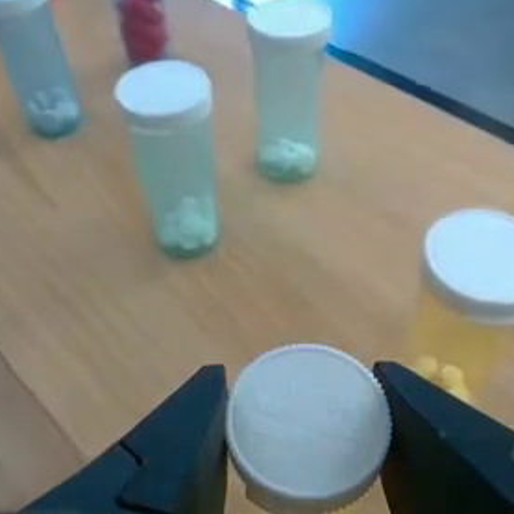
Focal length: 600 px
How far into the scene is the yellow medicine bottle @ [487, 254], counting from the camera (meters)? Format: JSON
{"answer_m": 0.13}

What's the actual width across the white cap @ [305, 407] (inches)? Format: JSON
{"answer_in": 1}

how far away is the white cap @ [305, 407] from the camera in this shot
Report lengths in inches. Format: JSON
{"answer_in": 4}

